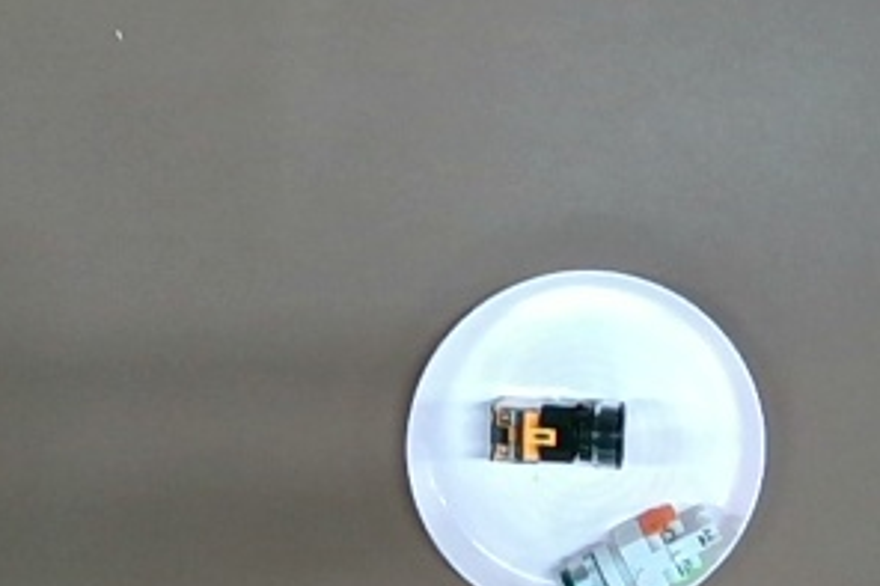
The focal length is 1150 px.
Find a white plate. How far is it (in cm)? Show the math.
Pixel: (566, 334)
Edges: (408, 447), (762, 447)
Size in the image = 762 - 408 = 354 px
True size ~ 18.4 cm
Depth = focal length * true size / size in the image = 1150 * 18.4 / 354 = 59.8 cm
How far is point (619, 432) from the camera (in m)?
0.580
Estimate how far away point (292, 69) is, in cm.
59.7
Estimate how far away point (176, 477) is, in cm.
61.6
